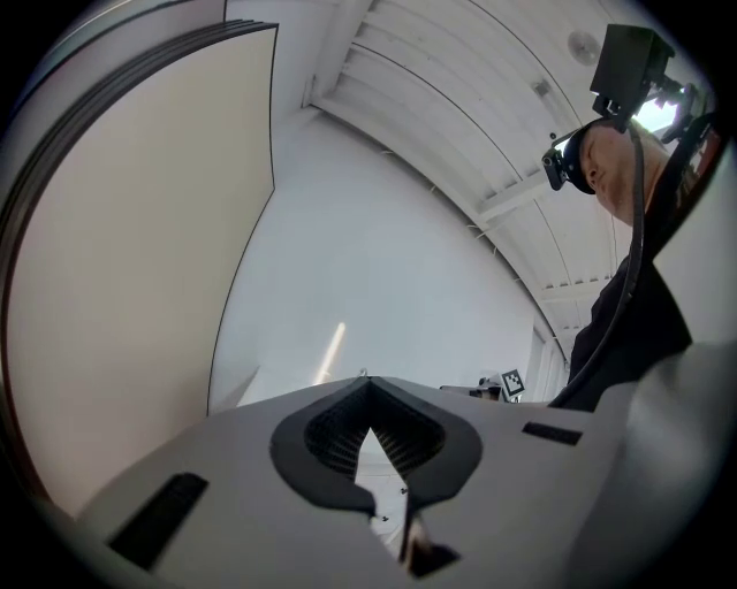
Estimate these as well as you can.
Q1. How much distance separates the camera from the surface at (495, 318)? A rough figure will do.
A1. About 177 cm

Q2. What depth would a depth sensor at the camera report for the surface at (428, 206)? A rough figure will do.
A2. About 153 cm

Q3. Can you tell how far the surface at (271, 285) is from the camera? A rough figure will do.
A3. About 90 cm

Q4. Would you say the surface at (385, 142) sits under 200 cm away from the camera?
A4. Yes

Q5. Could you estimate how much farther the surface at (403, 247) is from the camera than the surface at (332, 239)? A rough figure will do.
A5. About 23 cm

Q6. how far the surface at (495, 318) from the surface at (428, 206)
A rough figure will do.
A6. About 147 cm

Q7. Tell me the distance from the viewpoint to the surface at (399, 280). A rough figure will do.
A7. About 126 cm

